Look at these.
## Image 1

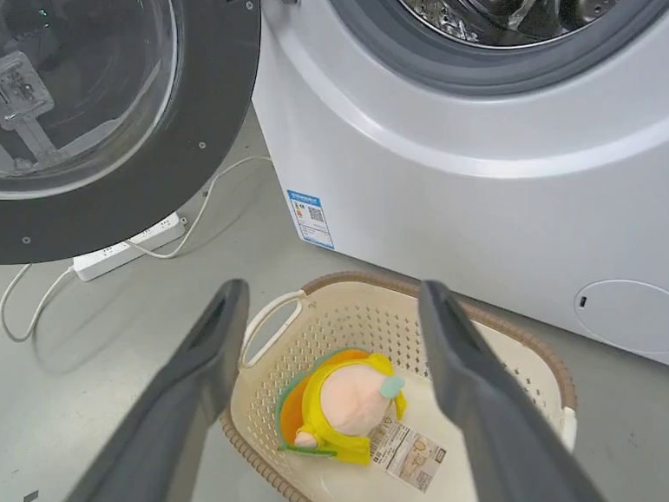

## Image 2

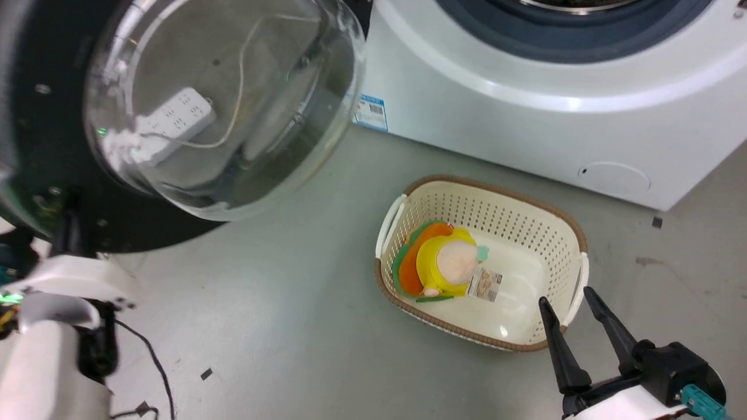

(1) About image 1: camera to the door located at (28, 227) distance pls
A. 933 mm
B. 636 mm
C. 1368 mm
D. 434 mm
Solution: D
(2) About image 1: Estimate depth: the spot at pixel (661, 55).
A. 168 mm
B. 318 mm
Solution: B
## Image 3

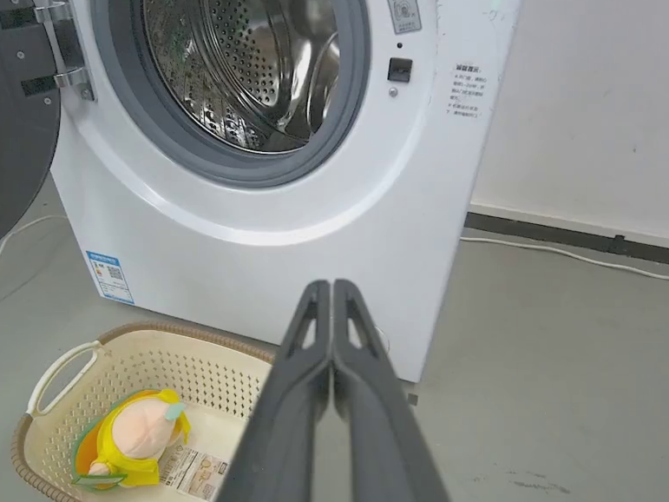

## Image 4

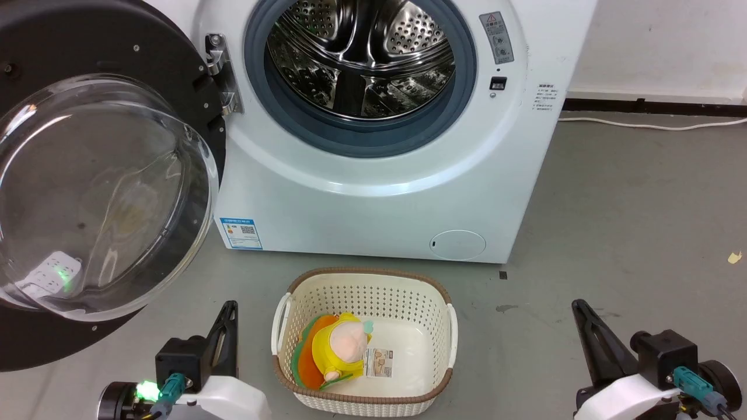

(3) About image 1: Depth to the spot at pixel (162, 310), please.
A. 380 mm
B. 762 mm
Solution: B
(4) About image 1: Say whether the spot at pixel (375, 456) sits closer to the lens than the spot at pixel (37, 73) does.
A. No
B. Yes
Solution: A
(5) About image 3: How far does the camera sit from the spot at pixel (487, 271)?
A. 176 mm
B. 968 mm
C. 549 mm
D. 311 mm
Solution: B
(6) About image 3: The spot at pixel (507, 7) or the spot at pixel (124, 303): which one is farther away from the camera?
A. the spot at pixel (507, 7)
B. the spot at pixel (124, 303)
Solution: B
